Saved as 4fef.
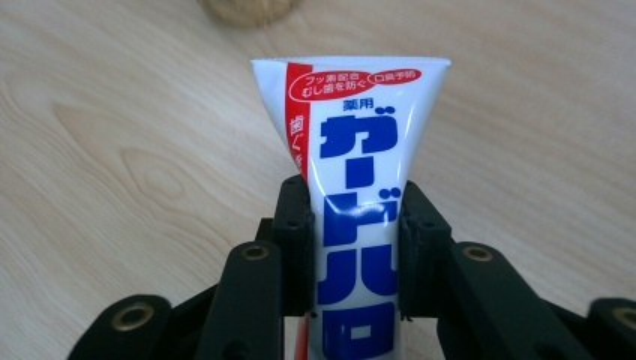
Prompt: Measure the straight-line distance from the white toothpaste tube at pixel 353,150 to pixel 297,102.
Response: I get 1.9 cm.

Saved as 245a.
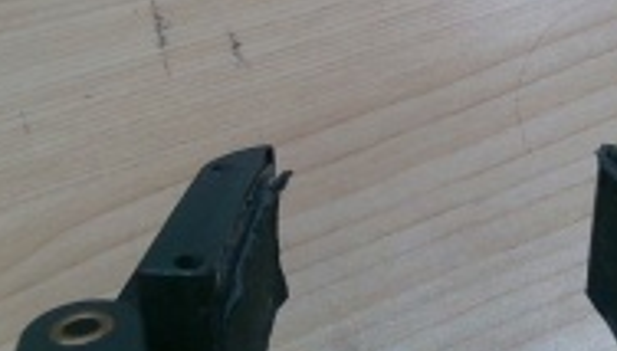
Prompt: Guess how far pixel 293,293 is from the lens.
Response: Roughly 16.6 cm from the viewpoint.

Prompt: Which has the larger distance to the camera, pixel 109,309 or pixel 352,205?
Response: Pixel 352,205 is further away.

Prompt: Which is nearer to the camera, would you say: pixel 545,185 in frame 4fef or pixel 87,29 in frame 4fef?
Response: Pretty sure it's pixel 545,185 in frame 4fef.

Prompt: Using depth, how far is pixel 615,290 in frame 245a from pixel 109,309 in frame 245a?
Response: ~6.5 cm

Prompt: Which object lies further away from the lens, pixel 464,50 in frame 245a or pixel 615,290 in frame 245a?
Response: Pixel 464,50 in frame 245a, I'd say.

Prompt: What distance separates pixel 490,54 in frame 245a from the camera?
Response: Roughly 19.9 cm.

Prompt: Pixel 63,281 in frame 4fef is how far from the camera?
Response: It's about 16.1 cm away.

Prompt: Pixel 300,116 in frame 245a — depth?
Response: Maybe 19.6 cm.

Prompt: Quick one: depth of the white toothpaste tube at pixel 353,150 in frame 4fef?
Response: 8.2 cm.

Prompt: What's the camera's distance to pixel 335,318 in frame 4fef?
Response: The camera is 8.0 cm from pixel 335,318 in frame 4fef.

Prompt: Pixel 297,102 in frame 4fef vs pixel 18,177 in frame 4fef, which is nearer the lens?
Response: Pixel 297,102 in frame 4fef is in front.

